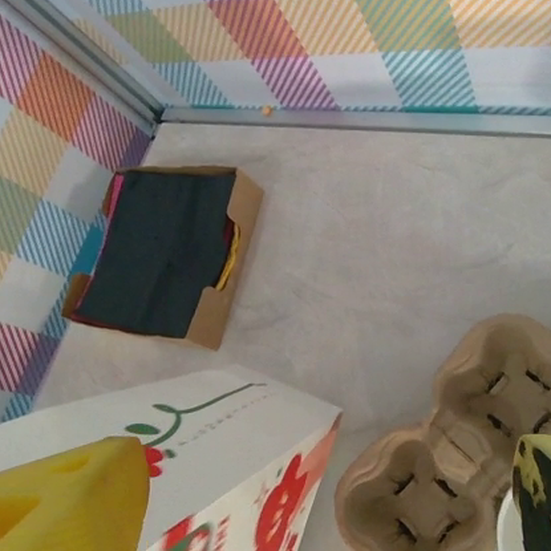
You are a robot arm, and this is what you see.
Which horizontal direction in the frame should the gripper slide to get away from the bag located at <235, 478>? right
Relative to the gripper, is the loose carrier on the right or the left in this photo? right
